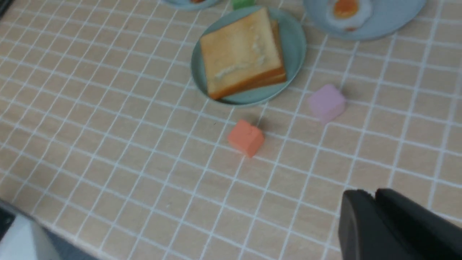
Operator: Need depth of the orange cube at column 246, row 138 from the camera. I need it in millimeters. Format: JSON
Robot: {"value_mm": 450}
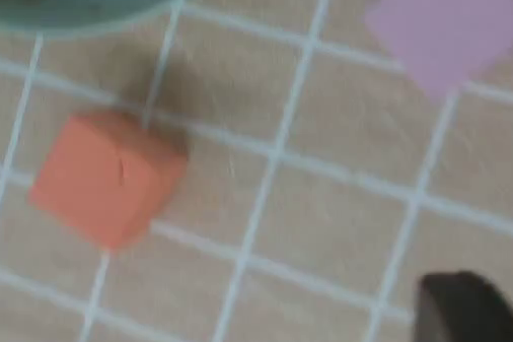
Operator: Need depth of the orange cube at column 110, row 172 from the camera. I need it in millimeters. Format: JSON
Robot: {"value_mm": 300}
